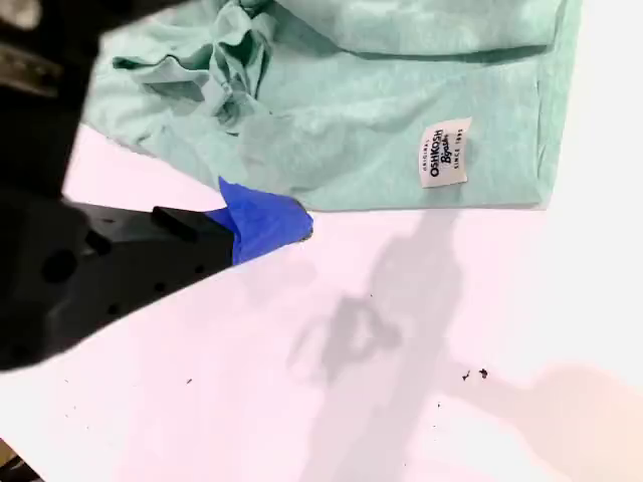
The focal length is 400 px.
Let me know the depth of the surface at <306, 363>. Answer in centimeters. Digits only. 21.5
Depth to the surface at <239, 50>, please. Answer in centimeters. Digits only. 22.2
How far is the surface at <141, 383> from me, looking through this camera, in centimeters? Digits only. 32.4
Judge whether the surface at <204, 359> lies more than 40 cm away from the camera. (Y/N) N
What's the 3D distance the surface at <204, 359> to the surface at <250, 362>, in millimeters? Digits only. 48
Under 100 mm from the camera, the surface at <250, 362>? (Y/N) N
